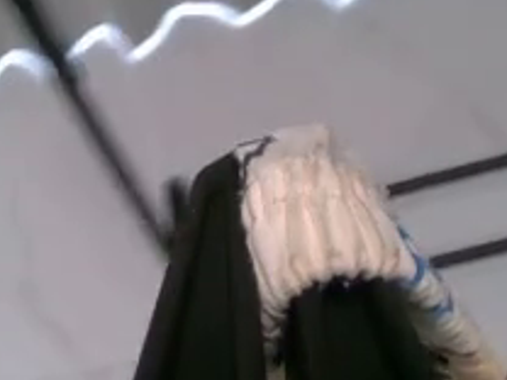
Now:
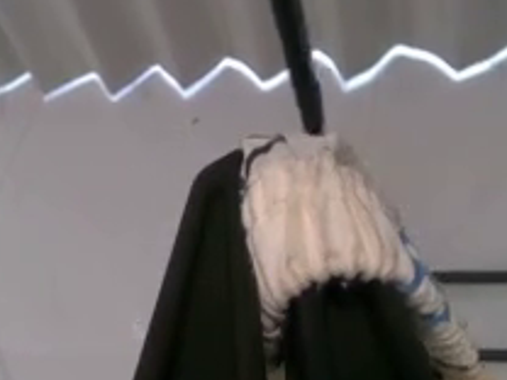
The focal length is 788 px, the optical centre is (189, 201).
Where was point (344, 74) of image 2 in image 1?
[129, 45]
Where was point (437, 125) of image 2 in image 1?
[230, 73]
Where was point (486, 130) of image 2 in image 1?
[278, 67]
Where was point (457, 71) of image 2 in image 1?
[238, 18]
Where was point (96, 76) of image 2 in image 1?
out of view
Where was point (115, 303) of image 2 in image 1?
out of view
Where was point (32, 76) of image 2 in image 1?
out of view
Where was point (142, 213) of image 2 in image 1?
out of view
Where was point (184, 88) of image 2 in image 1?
out of view
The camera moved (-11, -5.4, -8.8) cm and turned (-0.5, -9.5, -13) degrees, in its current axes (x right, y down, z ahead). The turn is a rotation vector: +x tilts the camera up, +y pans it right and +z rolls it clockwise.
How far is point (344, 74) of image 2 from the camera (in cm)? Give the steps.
Same point in image 1: (129, 45)
Lens distortion: small
Corrected for the turn = (129, 45) rotated by (0.5, 9.5, 13) degrees = (297, 42)
Disparity in x = 297 - 344 = -47 px
Pixels from centre = 297 - 189 = 108 px
Depth = (focal length * move right - pixels from centre * move ahead) / disparity = (788 * (-11) - 108 * (-8.8)) / (-47) = (-8668 - (-950.4)) / (-47) = -7717.6 / (-47) = 164.2 cm
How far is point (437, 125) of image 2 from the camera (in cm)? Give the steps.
Same point in image 1: (230, 73)
Lens distortion: small
Corrected for the turn = (230, 73) rotated by (0.5, 9.5, 13) degrees = (392, 90)
Disparity in x = 392 - 437 = -45 px
Pixels from centre = 392 - 189 = 203 px
Depth = (focal length * move right - pixels from centre * move ahead) / disparity = (788 * (-11) - 203 * (-8.8)) / (-45) = (-8668 - (-1786.4)) / (-45) = -6881.6 / (-45) = 152.9 cm
